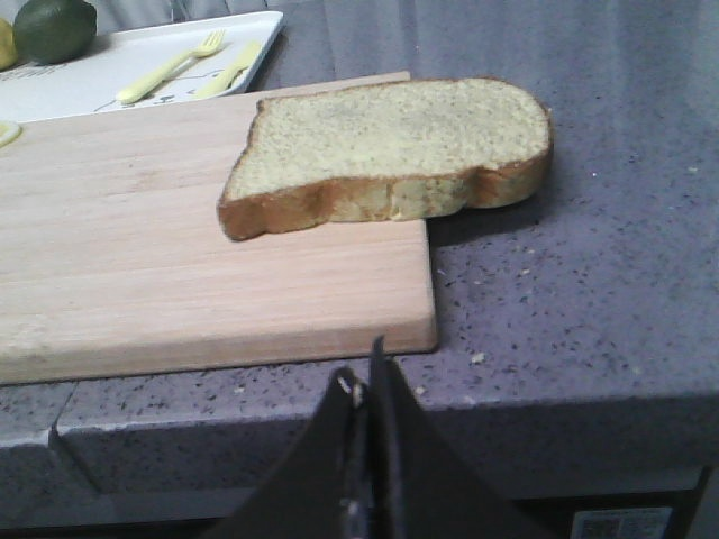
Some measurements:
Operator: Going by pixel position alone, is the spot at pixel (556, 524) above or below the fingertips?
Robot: below
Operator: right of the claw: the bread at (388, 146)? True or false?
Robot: true
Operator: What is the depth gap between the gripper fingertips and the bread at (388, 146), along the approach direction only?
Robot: 0.146 m
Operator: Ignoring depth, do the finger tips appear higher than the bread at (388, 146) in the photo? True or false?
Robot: false
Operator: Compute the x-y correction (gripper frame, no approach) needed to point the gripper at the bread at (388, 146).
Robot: 0.010 m right; 0.031 m up
